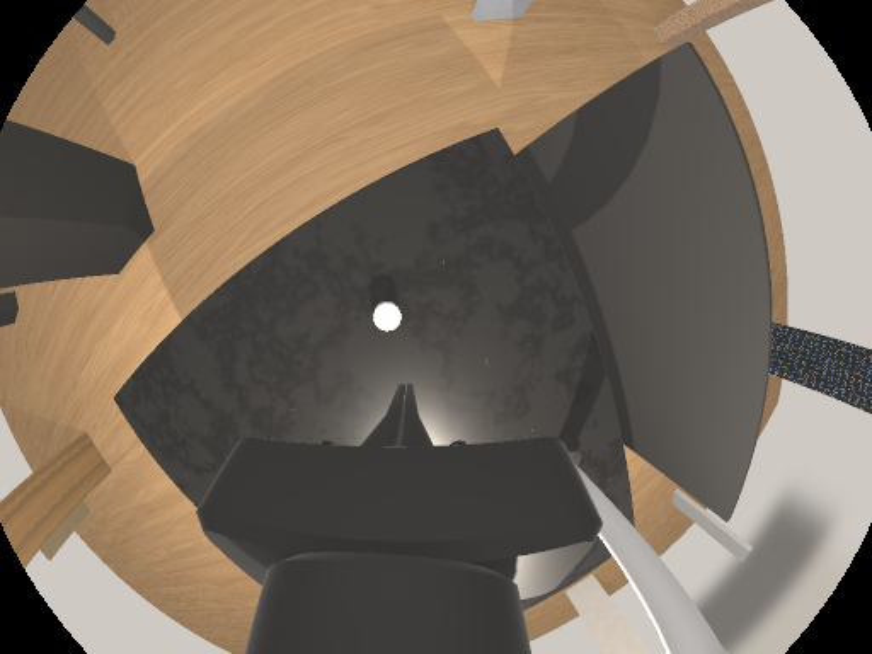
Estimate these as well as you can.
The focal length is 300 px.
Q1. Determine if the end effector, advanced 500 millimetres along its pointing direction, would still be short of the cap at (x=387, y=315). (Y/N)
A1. N

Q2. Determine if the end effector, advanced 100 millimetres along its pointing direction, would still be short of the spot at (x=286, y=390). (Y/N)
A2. Y

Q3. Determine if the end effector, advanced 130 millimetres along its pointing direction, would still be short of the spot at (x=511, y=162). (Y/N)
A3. Y

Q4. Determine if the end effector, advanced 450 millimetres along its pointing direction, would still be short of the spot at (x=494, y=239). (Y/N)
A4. N

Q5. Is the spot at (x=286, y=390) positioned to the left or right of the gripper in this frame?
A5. left

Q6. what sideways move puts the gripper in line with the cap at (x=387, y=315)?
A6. 35 millimetres left

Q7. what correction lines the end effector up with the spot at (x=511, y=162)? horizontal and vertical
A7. 130 millimetres right, 145 millimetres up

